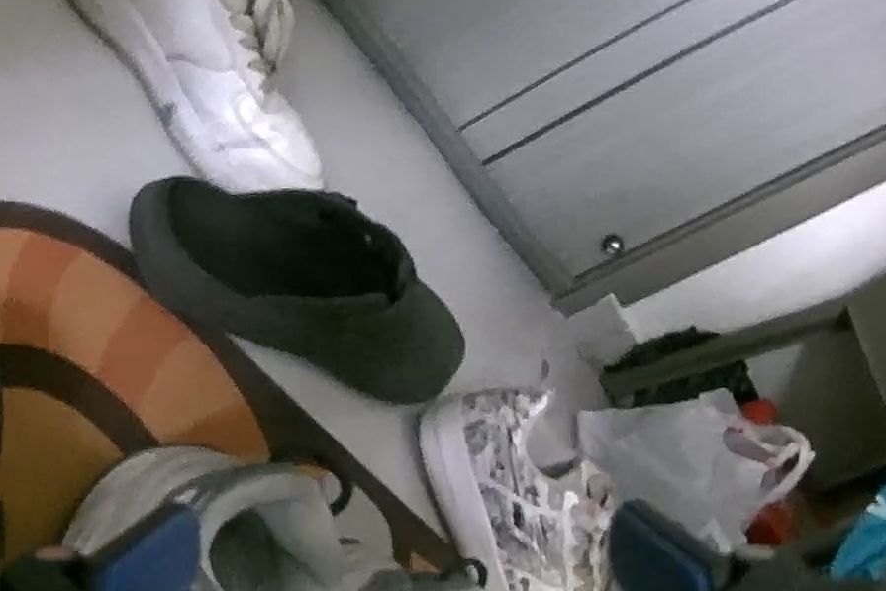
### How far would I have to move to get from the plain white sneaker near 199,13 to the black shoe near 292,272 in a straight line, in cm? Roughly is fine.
Estimated: 18 centimetres.

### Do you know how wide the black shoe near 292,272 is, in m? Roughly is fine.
Around 0.11 metres across.

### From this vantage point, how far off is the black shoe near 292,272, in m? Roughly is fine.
It's roughly 0.46 metres from the lens.

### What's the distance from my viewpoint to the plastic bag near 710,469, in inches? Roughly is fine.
30 inches or so.

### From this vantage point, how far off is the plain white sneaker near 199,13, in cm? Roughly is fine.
That's 42 centimetres.

